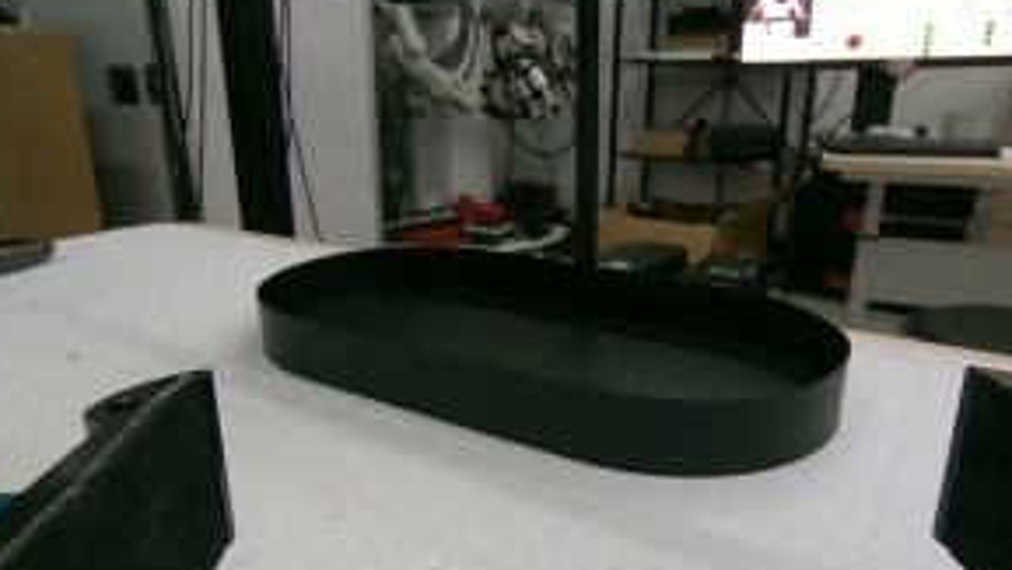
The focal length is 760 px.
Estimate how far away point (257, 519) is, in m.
0.245
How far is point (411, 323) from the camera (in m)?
0.431
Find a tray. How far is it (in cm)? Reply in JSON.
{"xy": [684, 379], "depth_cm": 35.3}
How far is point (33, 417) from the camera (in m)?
0.318
